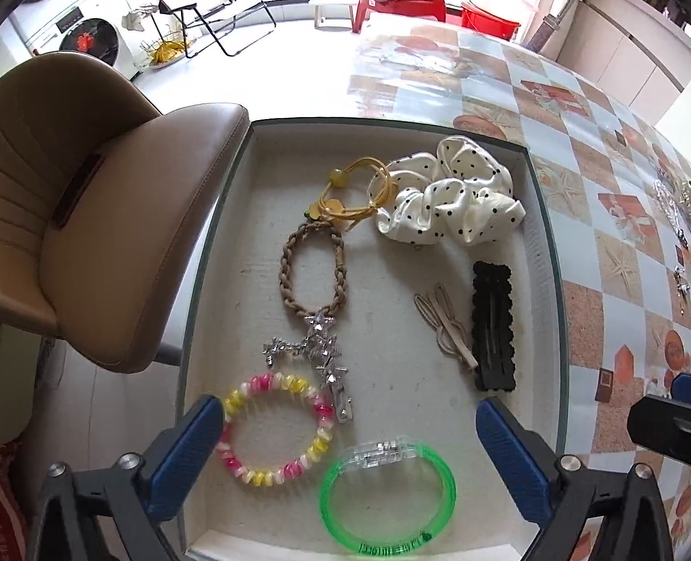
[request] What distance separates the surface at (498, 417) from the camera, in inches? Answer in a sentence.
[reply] In this image, the depth of the surface at (498, 417) is roughly 3.4 in.
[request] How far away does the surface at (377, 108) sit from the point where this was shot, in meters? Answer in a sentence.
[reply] In this image, the depth of the surface at (377, 108) is roughly 0.247 m.
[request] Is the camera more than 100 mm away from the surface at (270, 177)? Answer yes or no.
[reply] Yes.
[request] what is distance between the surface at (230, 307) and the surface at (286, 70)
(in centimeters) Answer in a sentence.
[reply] The 3D distance between the surface at (230, 307) and the surface at (286, 70) comes to 144.6 cm.
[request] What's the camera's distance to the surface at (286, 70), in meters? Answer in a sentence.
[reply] From the lens, the surface at (286, 70) is about 1.172 m away.
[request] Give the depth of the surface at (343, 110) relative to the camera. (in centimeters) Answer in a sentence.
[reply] The estimated depth of the surface at (343, 110) from the camera is 24.5 cm.
